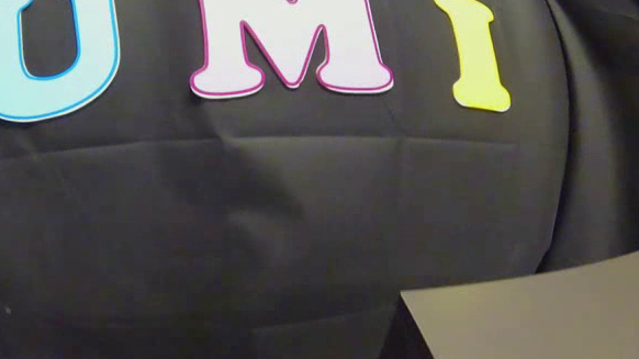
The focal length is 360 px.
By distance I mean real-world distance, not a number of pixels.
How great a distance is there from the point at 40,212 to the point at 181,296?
0.310m

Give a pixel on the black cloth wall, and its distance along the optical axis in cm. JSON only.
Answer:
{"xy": [187, 257], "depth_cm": 56.2}

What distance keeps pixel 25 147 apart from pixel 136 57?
0.254 metres

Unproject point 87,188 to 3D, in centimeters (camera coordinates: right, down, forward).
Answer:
(-36.7, 0.7, 49.0)

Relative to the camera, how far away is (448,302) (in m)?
0.191

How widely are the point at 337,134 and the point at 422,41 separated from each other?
0.282 m

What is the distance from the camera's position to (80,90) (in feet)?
1.514

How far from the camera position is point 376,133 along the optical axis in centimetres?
62.2

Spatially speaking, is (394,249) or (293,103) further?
(394,249)

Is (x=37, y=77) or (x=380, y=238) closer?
(x=37, y=77)

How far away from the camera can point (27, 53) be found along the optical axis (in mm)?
416

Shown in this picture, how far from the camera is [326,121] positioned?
593mm

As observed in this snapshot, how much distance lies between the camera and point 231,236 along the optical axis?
579mm

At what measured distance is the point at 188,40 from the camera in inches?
19.80

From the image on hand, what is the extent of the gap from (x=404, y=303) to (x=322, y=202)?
1.376ft

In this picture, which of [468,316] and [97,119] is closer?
[468,316]

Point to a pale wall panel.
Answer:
(561, 345)

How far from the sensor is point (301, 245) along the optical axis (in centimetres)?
61.7

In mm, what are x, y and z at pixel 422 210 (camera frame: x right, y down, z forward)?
(201, 60, 676)
